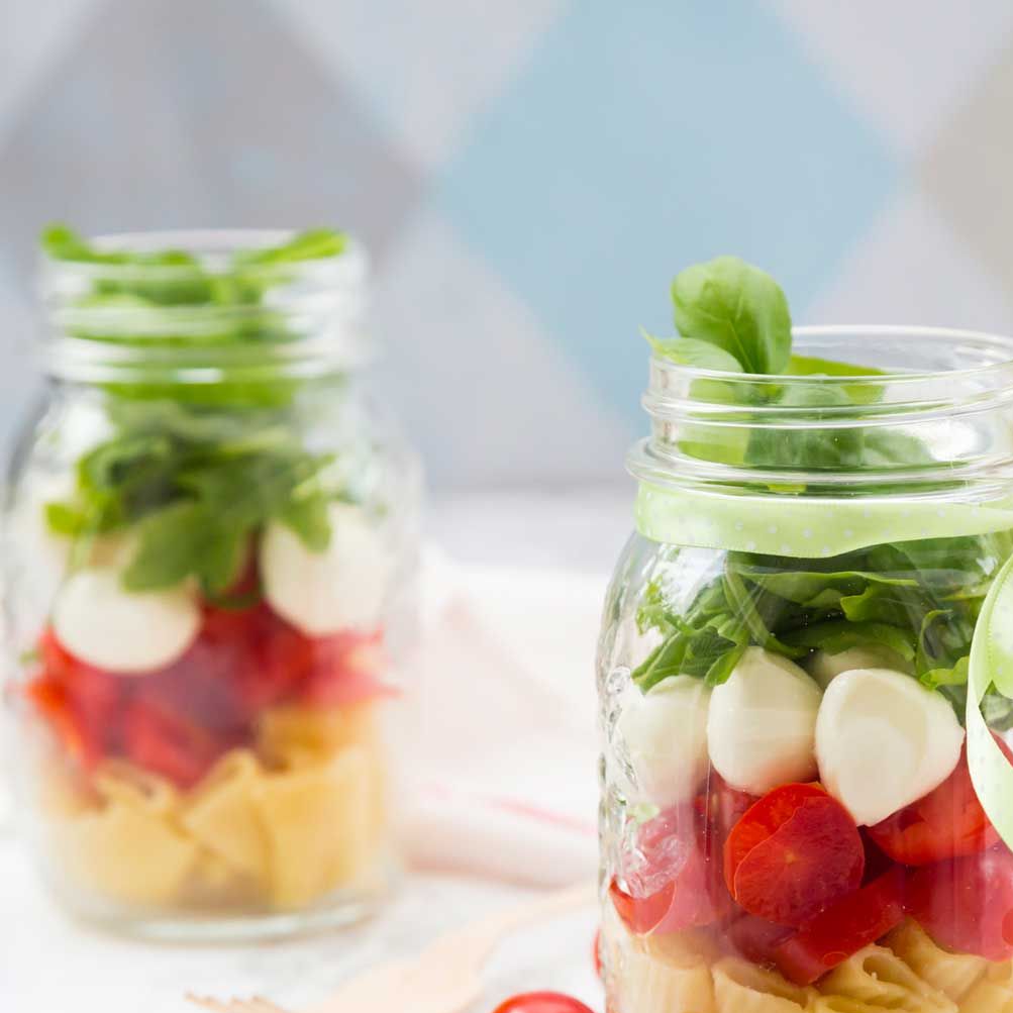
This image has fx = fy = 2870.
What's the spatial distance between the glass mason jar at pixel column 839, row 753 and the wooden fork at pixel column 403, row 984?
A: 9.6 centimeters
B: 14.0 centimeters

B

Which is the far one, the glass mason jar at pixel column 839, row 753 or the wooden fork at pixel column 403, row 984?
A: the glass mason jar
B: the wooden fork

B

